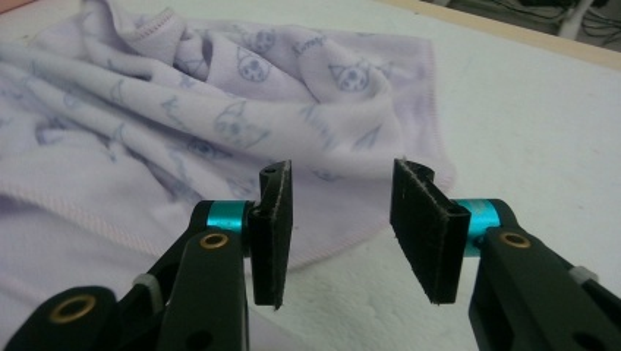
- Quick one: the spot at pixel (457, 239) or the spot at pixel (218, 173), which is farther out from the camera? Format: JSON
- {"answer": "spot at pixel (218, 173)"}
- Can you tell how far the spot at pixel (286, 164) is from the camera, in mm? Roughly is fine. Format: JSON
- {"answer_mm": 102}
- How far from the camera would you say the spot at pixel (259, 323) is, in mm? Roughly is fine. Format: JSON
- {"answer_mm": 145}
